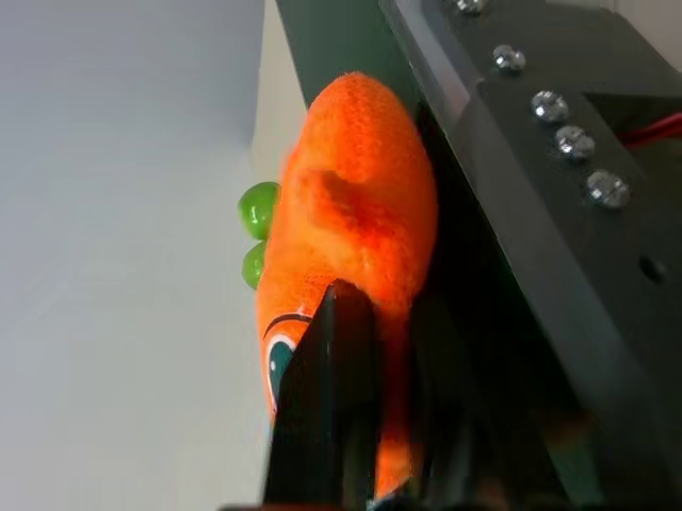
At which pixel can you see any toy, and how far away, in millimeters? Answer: 362,213, 81 millimeters
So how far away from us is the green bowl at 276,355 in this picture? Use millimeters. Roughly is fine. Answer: not in the image
